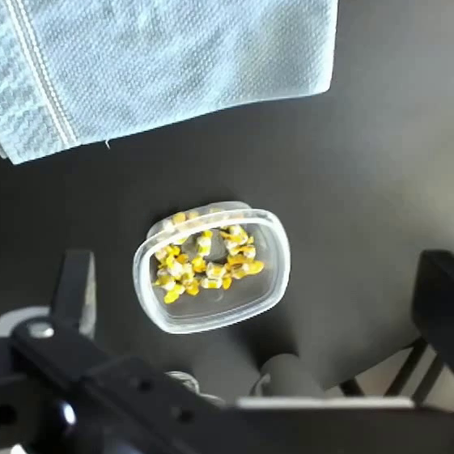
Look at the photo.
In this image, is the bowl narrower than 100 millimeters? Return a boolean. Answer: False
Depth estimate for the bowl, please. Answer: 750 millimeters.
